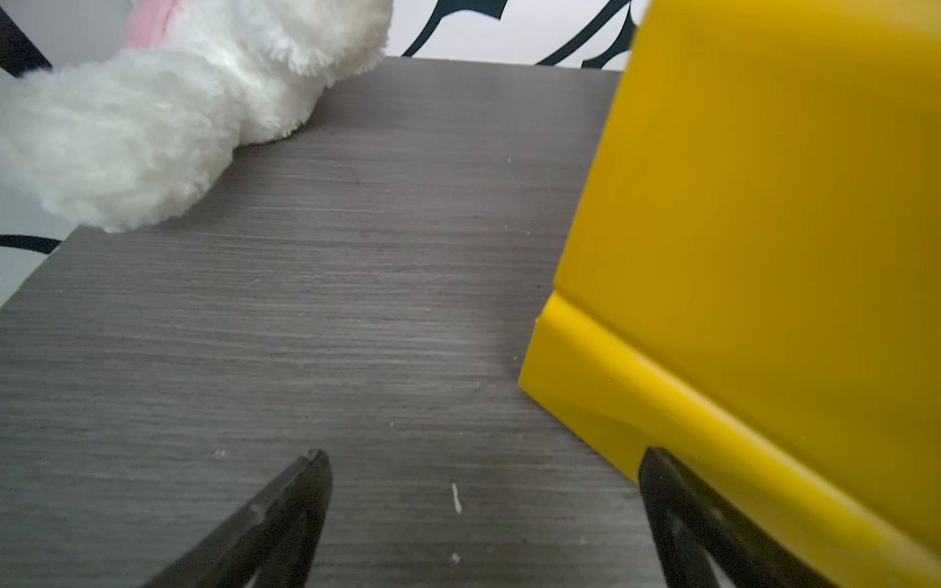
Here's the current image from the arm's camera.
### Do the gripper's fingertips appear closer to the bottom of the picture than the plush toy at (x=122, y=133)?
Yes.

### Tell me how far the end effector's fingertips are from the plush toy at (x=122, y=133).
Around 192 millimeters, I'd say.

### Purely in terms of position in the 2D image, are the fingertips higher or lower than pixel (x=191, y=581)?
In the 2D image, the fingertips appear higher than pixel (x=191, y=581).

